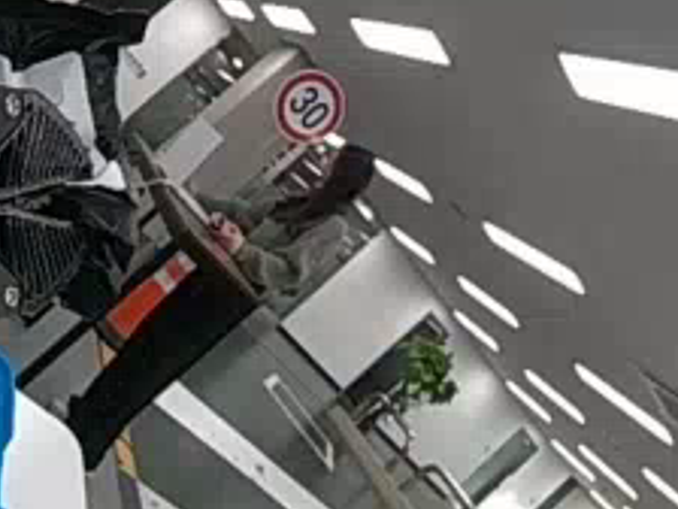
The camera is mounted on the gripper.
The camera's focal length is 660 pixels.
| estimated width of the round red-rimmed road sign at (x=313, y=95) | 0.44 metres |
